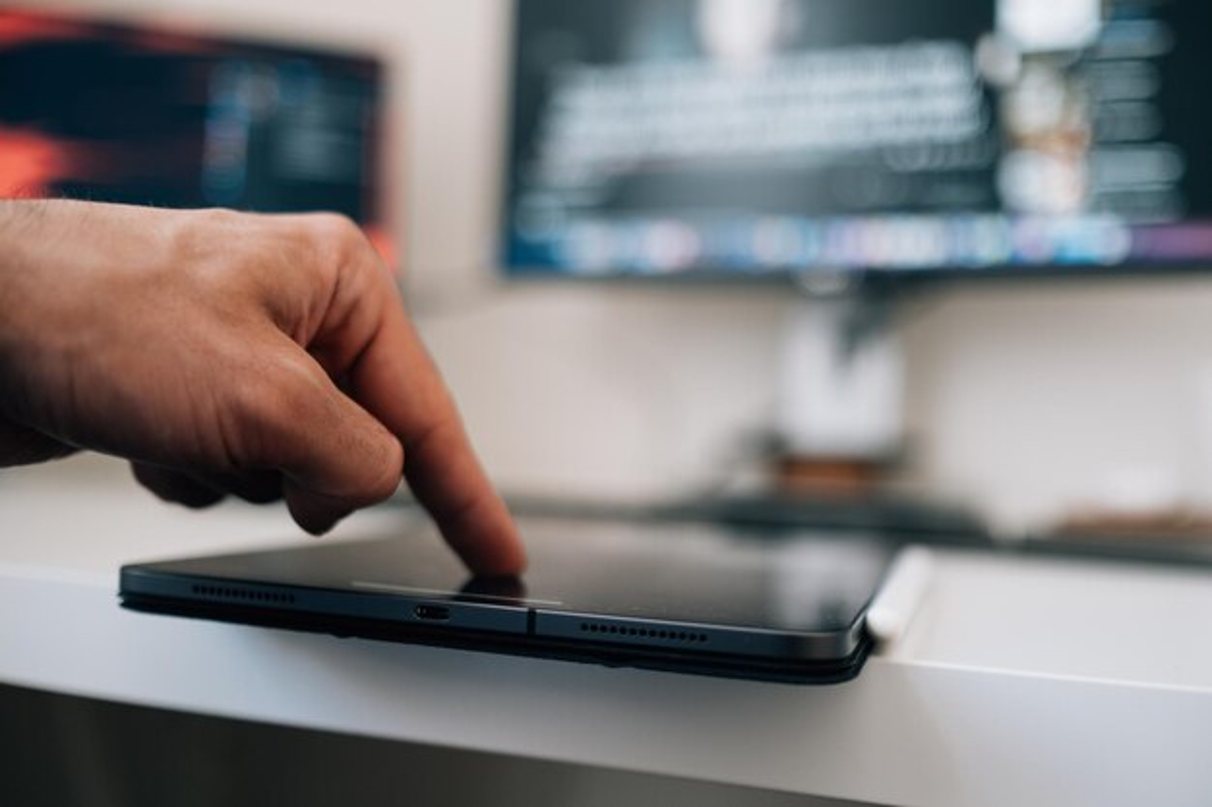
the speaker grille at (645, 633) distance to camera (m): 0.366
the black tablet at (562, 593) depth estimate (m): 0.406
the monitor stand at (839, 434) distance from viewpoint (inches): 32.6
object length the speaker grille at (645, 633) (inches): 1.1
